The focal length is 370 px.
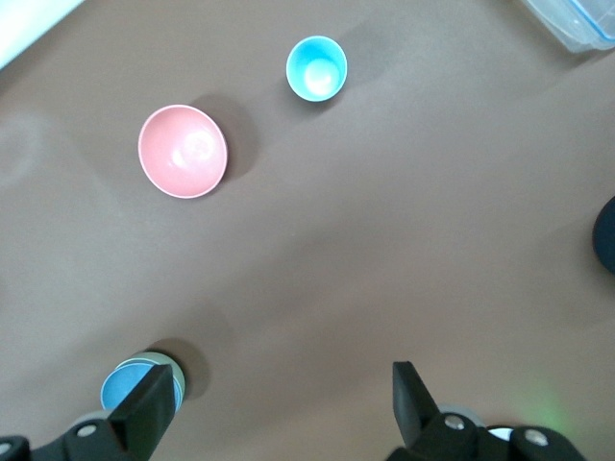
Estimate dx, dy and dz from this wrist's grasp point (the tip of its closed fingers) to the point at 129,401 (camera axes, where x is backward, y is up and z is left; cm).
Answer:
(4.5, 0.5, 4.7)

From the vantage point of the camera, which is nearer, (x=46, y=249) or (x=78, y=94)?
(x=78, y=94)

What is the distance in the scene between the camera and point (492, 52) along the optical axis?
508 millimetres

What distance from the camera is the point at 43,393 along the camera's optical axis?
76.9 cm

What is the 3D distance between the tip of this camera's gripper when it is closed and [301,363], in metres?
0.541

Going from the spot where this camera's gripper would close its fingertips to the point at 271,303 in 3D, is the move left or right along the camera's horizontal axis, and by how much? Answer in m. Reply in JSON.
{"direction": "left", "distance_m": 0.056}

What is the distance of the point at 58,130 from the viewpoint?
0.615m

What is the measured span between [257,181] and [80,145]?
1.010 feet

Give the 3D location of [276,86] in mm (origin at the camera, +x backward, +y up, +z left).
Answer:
(-555, 217, 50)

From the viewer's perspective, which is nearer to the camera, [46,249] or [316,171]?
[316,171]

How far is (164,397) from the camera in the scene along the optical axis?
14.1 centimetres

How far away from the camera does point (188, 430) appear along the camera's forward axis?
0.747 metres

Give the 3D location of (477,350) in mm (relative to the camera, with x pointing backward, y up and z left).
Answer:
(-625, -200, -283)

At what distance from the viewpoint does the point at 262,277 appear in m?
0.639

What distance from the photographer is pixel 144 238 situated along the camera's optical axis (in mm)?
648

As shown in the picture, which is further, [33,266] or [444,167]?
[33,266]

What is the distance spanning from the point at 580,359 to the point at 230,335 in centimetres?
59.7

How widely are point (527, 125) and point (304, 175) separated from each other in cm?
33.0

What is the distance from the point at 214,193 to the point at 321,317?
27.7 cm

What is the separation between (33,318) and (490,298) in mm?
848

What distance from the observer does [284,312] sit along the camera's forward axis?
65.2 cm

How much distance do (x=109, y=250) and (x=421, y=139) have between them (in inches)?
22.19

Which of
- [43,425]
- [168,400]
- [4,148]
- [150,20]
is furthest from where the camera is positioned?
[43,425]

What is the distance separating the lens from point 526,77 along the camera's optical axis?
51.1cm

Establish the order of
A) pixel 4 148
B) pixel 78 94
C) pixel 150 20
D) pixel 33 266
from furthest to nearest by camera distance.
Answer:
pixel 33 266 → pixel 4 148 → pixel 78 94 → pixel 150 20

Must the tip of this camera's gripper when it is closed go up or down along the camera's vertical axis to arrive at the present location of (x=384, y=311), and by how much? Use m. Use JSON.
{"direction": "down", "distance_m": 0.075}

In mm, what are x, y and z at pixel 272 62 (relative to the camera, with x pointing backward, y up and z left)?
(-547, 250, 55)
